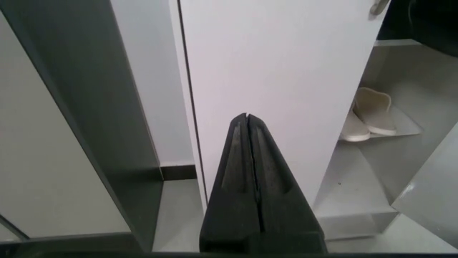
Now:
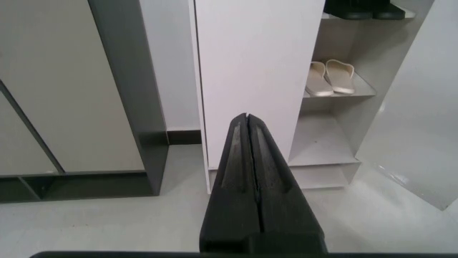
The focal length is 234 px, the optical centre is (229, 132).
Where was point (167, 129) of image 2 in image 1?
[160, 164]
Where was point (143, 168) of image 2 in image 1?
[129, 229]
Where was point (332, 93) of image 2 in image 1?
[368, 136]
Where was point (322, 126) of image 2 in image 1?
[346, 161]
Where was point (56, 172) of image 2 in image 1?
[17, 239]
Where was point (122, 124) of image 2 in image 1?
[95, 187]
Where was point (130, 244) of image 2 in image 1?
out of view
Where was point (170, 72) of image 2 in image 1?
[161, 102]
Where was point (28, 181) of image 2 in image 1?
out of view
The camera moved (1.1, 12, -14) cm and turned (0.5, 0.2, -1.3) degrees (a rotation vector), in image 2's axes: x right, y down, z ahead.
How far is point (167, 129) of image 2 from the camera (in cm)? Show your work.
In image 1: (160, 164)
Lens distortion: small
With the camera's turn undone = (160, 164) rotated by (-0.5, -0.2, 1.3) degrees = (158, 165)
Disparity in y = 165 − 129 = 36 px
Pixels from centre = 165 − 132 = 33 px
Depth = (focal length × move down − pixels from centre × move ahead) ÷ disparity = (234 × 12 − 33 × (-14)) ÷ 36 = (2808 − (-462)) ÷ 36 = 3270 ÷ 36 = 90.8 cm
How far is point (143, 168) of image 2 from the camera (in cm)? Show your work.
In image 1: (129, 229)
Lens distortion: small
With the camera's turn undone = (129, 229) rotated by (-0.5, -0.2, 1.3) degrees = (125, 229)
Disparity in y = 229 − 168 = 61 px
Pixels from centre = 229 − 132 = 97 px
Depth = (focal length × move down − pixels from centre × move ahead) ÷ disparity = (234 × 12 − 97 × (-14)) ÷ 61 = (2808 − (-1358)) ÷ 61 = 4166 ÷ 61 = 68.3 cm
